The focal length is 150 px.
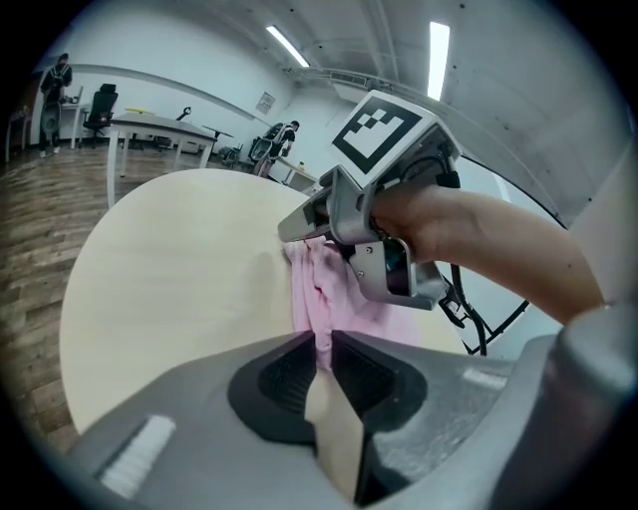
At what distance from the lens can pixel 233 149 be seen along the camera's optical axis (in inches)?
119.21

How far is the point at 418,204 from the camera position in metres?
0.113

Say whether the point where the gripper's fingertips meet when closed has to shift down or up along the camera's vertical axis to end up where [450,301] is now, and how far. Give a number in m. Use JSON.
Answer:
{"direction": "down", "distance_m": 0.753}

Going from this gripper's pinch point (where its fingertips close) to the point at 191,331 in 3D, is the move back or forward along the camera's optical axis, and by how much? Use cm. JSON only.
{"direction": "back", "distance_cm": 3.1}

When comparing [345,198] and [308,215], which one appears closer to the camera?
[345,198]

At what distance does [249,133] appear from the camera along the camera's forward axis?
3.374 metres

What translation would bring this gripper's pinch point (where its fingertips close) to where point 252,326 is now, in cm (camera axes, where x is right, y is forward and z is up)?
(-6.3, 0.0, -0.3)

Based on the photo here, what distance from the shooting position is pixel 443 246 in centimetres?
10.9

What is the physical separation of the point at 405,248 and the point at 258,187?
1.442 ft

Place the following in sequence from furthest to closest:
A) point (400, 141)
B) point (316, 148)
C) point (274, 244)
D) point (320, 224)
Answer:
point (316, 148) → point (274, 244) → point (320, 224) → point (400, 141)

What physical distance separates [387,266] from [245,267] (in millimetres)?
145

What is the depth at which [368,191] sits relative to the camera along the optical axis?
11.0cm

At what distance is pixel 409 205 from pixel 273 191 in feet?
1.482

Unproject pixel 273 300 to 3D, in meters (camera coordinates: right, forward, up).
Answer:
(-0.047, 0.143, -0.043)

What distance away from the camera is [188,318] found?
0.084m

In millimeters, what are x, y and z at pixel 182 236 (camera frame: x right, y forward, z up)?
(-151, 130, 23)

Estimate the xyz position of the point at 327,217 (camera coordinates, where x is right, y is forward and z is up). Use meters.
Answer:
(0.007, 0.152, 0.041)

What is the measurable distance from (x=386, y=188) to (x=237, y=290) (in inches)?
6.47

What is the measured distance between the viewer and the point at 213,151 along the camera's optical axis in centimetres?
299.3

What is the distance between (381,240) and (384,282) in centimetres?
3.8

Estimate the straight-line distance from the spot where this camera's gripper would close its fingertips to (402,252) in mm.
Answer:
88

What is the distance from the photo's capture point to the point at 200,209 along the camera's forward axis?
18.1 cm

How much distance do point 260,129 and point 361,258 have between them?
5400 mm

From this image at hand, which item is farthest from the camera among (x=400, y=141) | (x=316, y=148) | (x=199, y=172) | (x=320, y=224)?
(x=316, y=148)

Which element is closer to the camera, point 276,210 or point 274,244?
point 274,244

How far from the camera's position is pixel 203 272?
119mm

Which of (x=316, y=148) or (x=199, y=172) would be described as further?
(x=316, y=148)
